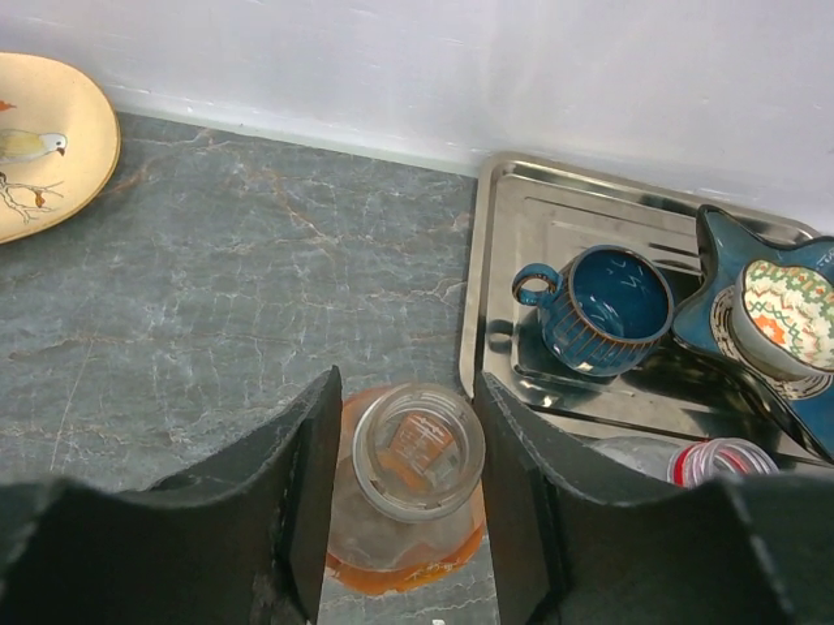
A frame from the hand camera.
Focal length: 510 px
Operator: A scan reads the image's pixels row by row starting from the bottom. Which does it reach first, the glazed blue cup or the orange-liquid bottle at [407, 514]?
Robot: the orange-liquid bottle
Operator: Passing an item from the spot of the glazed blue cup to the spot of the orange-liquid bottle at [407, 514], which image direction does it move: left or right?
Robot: left
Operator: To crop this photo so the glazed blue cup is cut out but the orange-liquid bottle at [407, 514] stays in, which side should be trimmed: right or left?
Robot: right
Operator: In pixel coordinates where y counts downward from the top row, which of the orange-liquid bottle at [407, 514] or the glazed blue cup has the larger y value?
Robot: the orange-liquid bottle
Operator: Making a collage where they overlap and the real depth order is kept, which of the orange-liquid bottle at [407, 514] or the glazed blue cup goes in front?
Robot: the orange-liquid bottle
